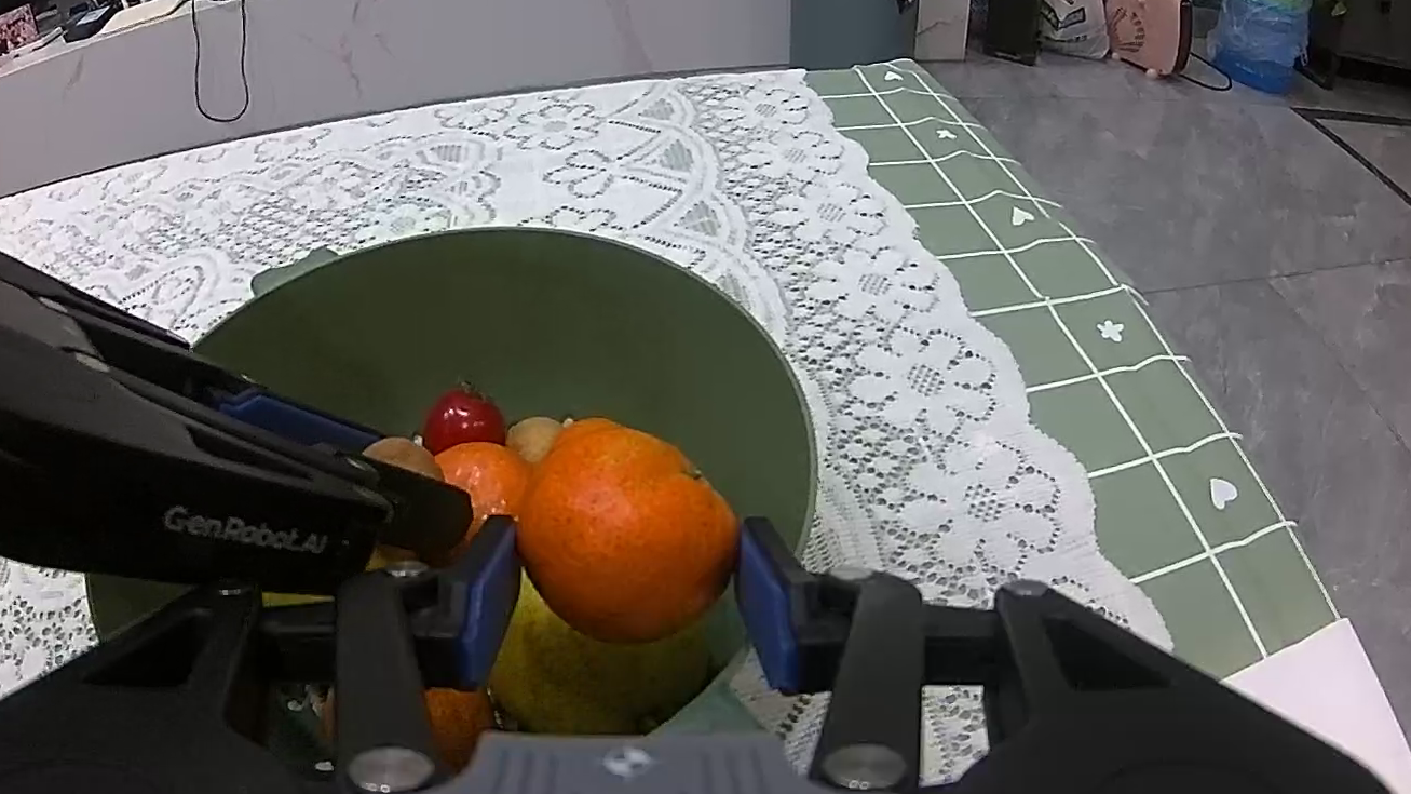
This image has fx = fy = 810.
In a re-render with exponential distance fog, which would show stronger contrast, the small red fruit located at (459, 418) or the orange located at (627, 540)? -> the orange
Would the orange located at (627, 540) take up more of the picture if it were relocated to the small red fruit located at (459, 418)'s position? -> no
